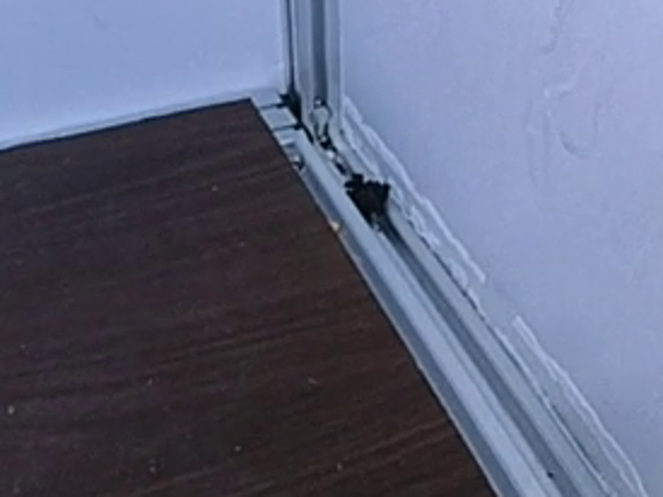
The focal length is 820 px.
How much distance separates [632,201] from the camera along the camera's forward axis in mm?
288

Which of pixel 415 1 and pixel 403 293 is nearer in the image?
pixel 403 293

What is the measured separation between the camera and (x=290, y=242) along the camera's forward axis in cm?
40.0

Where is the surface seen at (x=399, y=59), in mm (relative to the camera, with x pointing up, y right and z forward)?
(104, 39, 449)

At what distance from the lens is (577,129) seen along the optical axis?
31.0 cm

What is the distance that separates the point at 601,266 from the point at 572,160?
43 millimetres

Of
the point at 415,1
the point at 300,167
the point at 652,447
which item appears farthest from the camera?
the point at 300,167

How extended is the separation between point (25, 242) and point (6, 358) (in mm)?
85

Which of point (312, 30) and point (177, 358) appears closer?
point (177, 358)

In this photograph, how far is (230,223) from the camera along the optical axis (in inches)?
16.16

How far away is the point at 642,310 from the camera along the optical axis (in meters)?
0.296

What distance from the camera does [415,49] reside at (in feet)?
1.391

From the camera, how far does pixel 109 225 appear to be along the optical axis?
41.0cm

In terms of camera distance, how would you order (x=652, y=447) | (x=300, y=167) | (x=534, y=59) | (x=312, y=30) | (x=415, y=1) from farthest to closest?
(x=312, y=30) > (x=300, y=167) > (x=415, y=1) > (x=534, y=59) > (x=652, y=447)

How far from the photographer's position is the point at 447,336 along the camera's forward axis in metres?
0.351

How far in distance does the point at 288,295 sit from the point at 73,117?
0.740 ft

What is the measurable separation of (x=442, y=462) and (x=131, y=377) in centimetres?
12.9

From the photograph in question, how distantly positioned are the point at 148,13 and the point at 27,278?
0.658 feet

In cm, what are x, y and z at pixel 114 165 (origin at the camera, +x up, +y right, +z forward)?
(4.7, -12.4, 45.4)

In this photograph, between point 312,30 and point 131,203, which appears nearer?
point 131,203

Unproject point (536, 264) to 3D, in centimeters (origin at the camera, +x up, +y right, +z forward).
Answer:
(-0.8, 9.3, 36.4)

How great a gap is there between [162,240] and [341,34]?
7.74 inches

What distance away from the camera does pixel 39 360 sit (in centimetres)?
33.4
